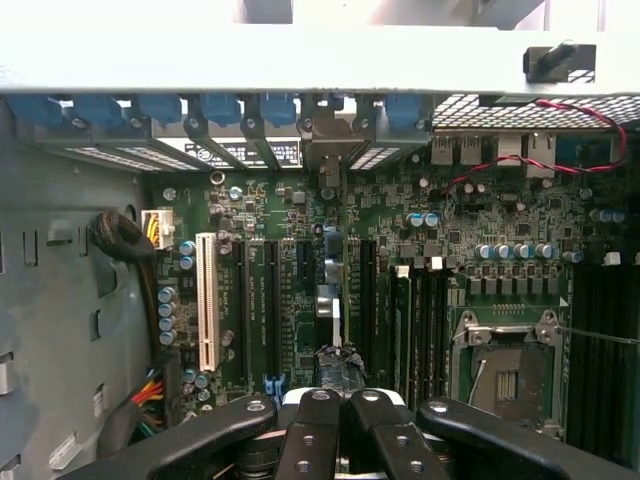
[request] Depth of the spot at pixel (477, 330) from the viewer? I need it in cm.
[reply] 25.8 cm.
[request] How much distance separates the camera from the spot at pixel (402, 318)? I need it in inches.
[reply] 9.5 in.
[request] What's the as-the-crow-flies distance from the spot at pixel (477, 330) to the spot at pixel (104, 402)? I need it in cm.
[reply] 22.4 cm.
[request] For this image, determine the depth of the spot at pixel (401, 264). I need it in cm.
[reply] 25.7 cm.
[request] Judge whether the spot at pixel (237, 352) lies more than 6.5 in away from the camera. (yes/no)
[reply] Yes.
